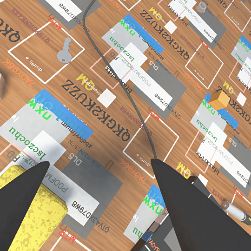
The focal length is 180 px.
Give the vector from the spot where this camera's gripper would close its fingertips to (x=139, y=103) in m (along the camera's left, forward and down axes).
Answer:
(-0.042, 0.109, -0.065)

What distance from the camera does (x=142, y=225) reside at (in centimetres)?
22.6

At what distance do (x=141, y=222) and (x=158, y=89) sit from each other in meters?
0.192

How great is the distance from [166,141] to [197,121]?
73 millimetres

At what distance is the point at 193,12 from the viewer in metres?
0.353

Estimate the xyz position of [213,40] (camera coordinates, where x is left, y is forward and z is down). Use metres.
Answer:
(-0.170, 0.357, -0.166)

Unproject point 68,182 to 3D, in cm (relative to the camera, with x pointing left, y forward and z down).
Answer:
(6.7, 20.2, 6.7)

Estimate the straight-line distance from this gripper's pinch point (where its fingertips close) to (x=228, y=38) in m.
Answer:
0.385

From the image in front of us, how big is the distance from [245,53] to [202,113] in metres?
0.195

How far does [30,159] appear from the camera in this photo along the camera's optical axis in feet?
0.627

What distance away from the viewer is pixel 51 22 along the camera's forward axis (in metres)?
0.235

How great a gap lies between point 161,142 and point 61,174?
5.71 inches

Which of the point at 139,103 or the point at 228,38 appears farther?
the point at 228,38

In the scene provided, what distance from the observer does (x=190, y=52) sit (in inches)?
12.83

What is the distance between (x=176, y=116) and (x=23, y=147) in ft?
0.719

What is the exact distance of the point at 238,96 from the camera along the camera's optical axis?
350 millimetres

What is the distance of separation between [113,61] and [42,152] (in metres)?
0.162

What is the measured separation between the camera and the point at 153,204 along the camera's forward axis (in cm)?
23.8

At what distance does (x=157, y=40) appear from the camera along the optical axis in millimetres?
302

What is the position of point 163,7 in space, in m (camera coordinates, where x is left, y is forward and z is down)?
(-0.067, 0.323, -0.212)

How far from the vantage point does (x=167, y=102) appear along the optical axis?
11.10 inches
